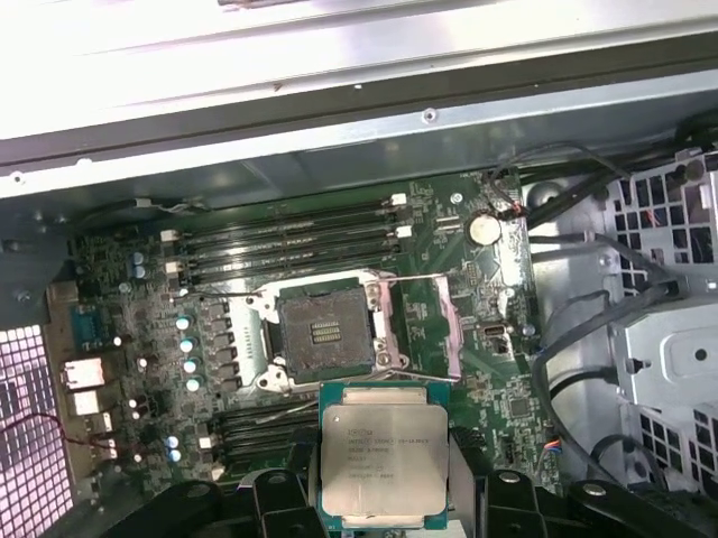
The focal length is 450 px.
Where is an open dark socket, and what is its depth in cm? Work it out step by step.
Location: (325, 337)
Edge pixels: (281, 336), (371, 328)
Apparent size = √((371 - 281)² + (336 - 328)²) = 90 px
True size ≈ 6.0 cm
Distance = focal length × true size / apparent size = 450 × 6.0 / 90 = 30.0 cm
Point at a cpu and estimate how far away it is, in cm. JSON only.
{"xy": [383, 460], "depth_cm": 14.7}
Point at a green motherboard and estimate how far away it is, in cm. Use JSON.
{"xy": [493, 359], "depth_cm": 30.2}
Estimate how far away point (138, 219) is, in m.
0.29
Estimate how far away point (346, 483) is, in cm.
14.7
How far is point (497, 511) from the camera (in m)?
0.09
